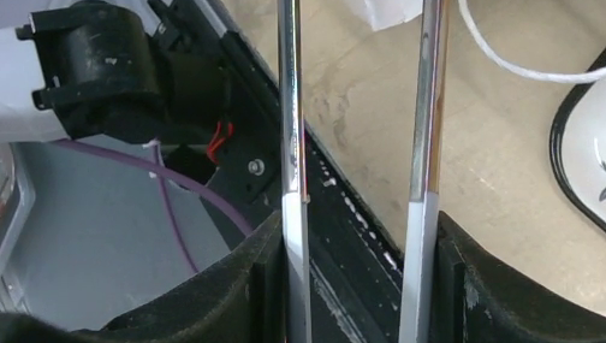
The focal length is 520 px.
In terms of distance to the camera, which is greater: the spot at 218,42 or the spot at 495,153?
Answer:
The spot at 218,42 is more distant.
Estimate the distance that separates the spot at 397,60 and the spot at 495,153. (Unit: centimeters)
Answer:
9.5 cm or so.
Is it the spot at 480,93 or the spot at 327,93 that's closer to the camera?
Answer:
That would be the spot at 480,93.
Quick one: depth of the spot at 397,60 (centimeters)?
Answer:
Approximately 35.3 cm.
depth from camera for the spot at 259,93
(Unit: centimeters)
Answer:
It's roughly 43.7 cm from the lens.
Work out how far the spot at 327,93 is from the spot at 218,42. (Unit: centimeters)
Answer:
Estimated: 12.2 cm.
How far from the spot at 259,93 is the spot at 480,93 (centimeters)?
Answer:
Roughly 19.1 cm in a straight line.
